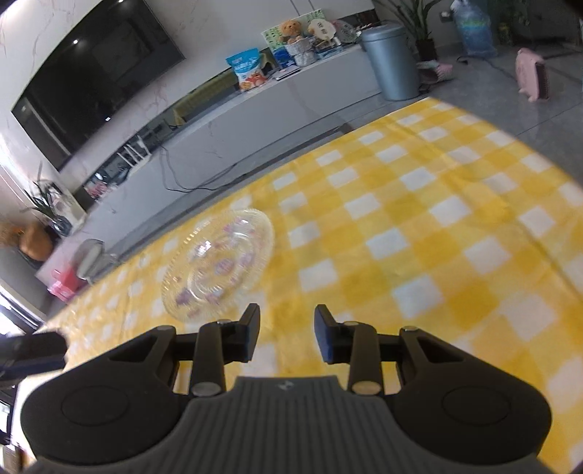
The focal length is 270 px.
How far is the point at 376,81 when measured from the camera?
1273 millimetres

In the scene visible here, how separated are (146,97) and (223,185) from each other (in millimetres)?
789

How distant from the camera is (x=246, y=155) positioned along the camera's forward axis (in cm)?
147.7

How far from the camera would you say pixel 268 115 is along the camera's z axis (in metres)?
1.347

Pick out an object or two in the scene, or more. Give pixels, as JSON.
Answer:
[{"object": "glass plate", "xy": [219, 269]}]

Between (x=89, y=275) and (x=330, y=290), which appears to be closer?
(x=330, y=290)

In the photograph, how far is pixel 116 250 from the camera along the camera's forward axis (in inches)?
62.64

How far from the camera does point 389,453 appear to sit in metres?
0.036

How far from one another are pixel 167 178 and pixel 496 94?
186.0 centimetres

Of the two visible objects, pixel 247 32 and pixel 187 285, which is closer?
pixel 187 285

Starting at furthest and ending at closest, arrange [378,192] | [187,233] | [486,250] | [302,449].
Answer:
[187,233]
[378,192]
[486,250]
[302,449]

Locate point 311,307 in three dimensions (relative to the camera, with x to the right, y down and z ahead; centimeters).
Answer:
(1.9, 4.8, 20.8)

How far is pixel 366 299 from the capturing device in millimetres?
190

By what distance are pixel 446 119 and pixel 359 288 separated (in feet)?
0.851

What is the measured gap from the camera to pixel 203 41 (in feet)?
3.878

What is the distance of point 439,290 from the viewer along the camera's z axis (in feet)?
0.545

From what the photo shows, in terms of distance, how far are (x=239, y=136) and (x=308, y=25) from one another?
0.790m

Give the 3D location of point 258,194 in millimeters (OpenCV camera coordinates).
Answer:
(-37, -66, 351)
